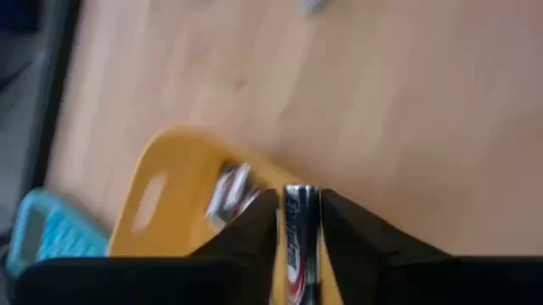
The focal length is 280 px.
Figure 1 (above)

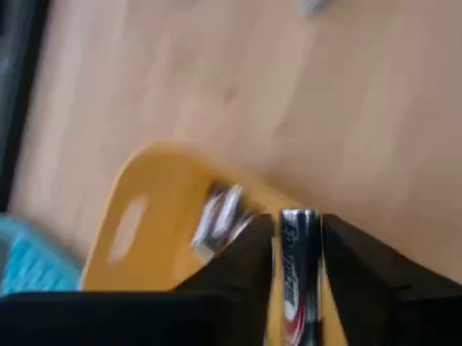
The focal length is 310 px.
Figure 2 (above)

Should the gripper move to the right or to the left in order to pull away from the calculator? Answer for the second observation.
right
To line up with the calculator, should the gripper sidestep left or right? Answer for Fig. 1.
left
